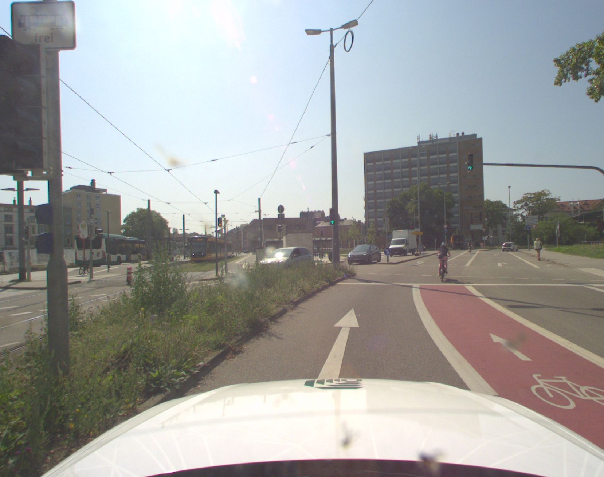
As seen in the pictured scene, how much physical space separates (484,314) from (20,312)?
1148 cm

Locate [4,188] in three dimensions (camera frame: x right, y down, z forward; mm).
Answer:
(-15266, -2523, 19604)

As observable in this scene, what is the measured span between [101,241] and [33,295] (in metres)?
22.0

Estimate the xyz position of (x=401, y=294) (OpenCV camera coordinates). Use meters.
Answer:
(3.07, 1.67, 10.44)

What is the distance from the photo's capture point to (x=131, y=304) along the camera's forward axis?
6.38 metres

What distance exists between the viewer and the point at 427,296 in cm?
997

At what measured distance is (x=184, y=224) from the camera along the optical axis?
58.6 metres

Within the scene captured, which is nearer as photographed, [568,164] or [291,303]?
[291,303]

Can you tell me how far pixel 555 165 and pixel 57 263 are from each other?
147 ft

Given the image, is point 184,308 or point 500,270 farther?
point 500,270

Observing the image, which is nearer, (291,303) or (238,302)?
(238,302)

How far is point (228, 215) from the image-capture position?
904 inches

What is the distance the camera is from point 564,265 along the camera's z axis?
71.2ft

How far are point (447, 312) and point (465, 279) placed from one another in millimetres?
7627

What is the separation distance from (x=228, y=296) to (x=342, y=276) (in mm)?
8198

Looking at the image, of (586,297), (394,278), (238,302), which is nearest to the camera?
(238,302)

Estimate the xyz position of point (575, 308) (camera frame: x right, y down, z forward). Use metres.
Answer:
(6.39, 1.63, 7.74)

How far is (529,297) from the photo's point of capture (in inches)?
373

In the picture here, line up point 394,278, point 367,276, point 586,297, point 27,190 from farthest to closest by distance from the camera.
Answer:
point 27,190
point 367,276
point 394,278
point 586,297

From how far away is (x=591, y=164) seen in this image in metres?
16.4

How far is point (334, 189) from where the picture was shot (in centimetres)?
1711

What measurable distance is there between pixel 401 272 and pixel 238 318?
13.8m

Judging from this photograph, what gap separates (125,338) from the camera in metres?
4.50
